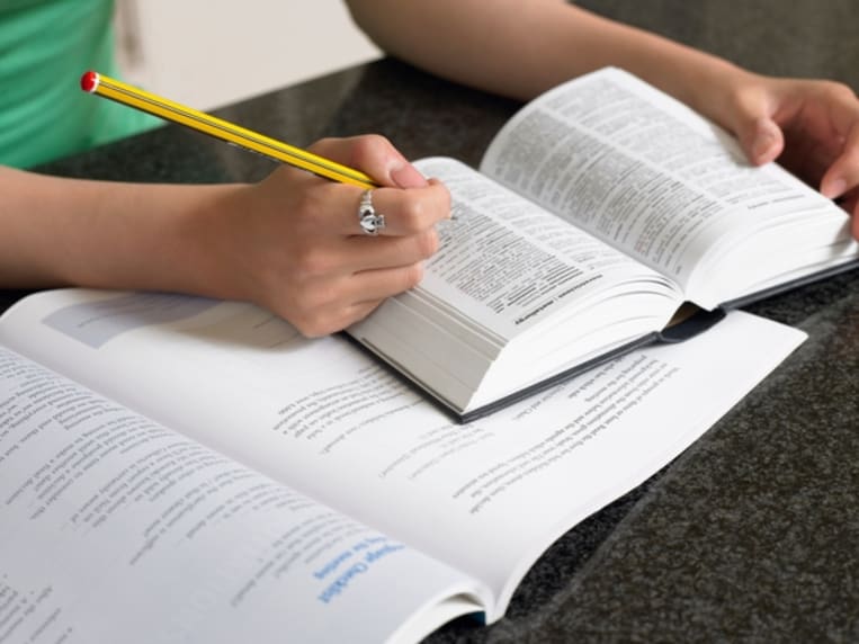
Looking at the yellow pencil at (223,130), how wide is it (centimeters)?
About 0.8 cm.
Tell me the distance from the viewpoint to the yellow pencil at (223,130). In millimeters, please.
About 788 mm.
